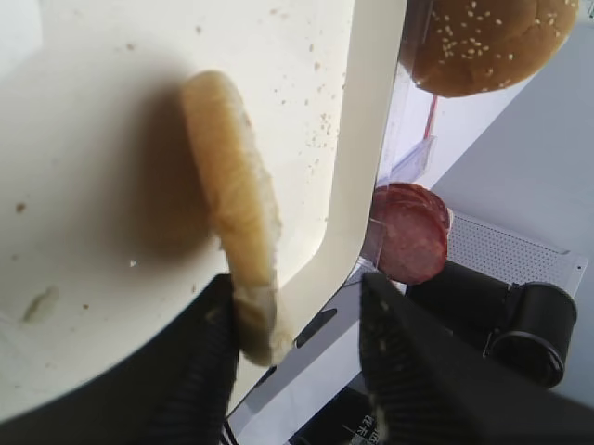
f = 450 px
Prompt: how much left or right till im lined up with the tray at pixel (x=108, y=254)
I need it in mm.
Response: Left by 60 mm.

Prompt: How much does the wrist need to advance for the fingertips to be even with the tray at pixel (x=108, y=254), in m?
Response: Roughly 0.024 m.

